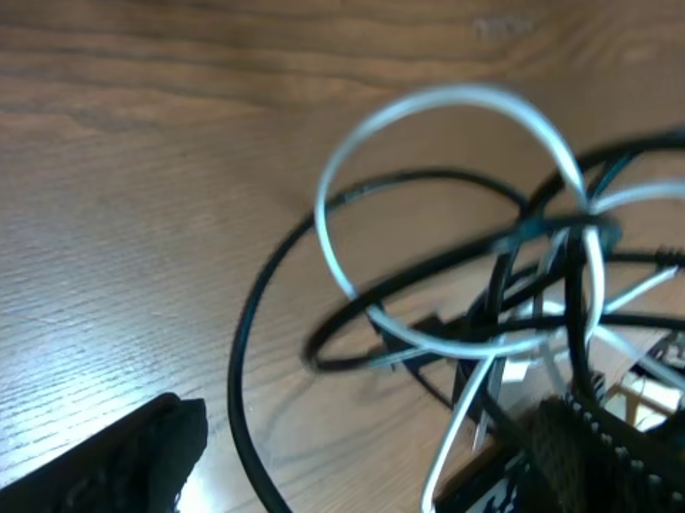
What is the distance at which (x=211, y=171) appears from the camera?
275 millimetres

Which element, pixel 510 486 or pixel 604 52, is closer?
pixel 510 486

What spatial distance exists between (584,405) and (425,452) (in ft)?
1.250

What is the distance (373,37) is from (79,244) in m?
0.230

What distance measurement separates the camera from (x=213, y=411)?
299 mm

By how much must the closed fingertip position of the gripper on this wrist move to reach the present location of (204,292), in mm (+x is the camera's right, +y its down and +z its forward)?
(-87, -12, 189)

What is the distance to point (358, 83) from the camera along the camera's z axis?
324mm

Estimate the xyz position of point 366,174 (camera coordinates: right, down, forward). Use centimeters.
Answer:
(1.8, -6.0, 33.9)

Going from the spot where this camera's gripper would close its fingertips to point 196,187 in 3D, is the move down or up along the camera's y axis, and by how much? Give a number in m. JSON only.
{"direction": "up", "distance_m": 0.073}

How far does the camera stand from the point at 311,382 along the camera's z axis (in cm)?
33.9

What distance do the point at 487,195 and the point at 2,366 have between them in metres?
0.371

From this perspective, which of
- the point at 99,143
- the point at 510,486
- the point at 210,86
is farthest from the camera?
the point at 510,486

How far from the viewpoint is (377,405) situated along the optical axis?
0.382 meters

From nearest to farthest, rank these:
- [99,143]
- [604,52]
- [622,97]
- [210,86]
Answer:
[99,143]
[210,86]
[604,52]
[622,97]

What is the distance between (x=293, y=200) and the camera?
308mm

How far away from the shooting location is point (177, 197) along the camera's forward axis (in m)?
0.266

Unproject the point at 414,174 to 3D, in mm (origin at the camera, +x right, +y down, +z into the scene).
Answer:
(58, -65, 367)

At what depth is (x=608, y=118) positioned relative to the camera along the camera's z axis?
53.4 cm

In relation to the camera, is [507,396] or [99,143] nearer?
[99,143]

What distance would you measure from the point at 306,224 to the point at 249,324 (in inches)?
2.97

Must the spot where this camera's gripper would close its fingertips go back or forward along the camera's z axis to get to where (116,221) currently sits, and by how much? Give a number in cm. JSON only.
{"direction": "forward", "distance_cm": 15.5}

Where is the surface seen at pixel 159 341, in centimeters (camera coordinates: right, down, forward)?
(-10.5, 4.9, 27.3)

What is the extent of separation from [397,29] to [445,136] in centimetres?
9.2

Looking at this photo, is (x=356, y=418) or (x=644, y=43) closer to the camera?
(x=356, y=418)

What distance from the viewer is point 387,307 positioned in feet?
1.219

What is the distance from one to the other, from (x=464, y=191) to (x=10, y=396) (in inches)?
13.50

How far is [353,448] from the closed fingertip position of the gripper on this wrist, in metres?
0.304
